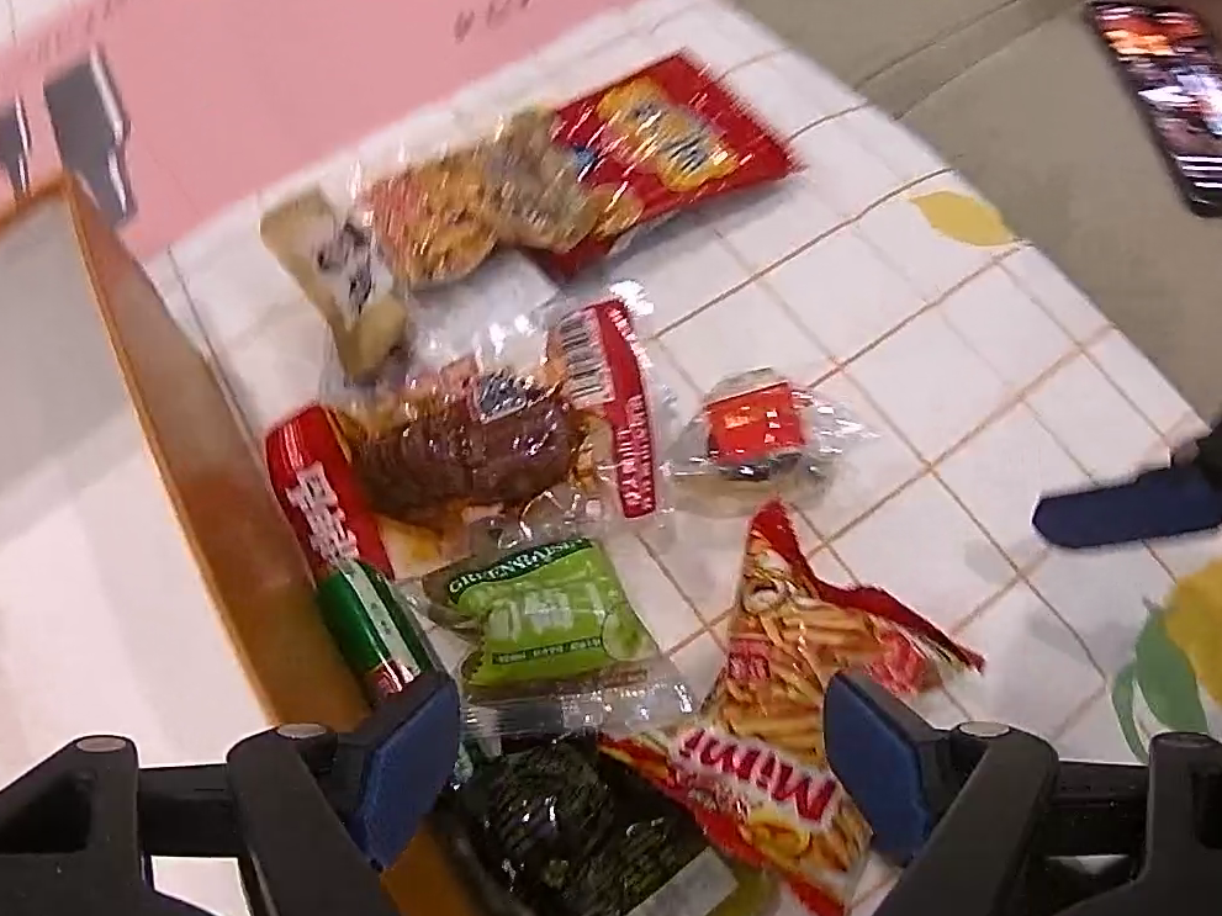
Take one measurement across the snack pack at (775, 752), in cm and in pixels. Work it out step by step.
Actual span ≈ 8.5 cm
Edge pixels: (714, 844), (883, 592)
Span in the image = √((883 - 714)² + (844 - 592)²) = 303 px
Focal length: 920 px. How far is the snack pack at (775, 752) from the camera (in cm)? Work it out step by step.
Distance = focal length × actual span / span in the image = 920 × 8.5 / 303 = 25.8 cm
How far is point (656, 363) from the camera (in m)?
0.33
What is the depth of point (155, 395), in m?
0.21
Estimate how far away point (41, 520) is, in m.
0.30
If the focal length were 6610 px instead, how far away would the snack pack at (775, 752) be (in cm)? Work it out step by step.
Distance = focal length × actual span / span in the image = 6610 × 8.5 / 303 = 185.4 cm
